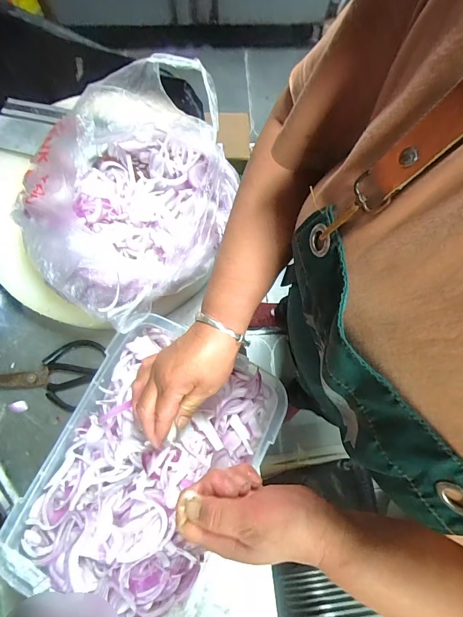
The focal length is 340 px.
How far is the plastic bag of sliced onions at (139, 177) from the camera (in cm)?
49.0
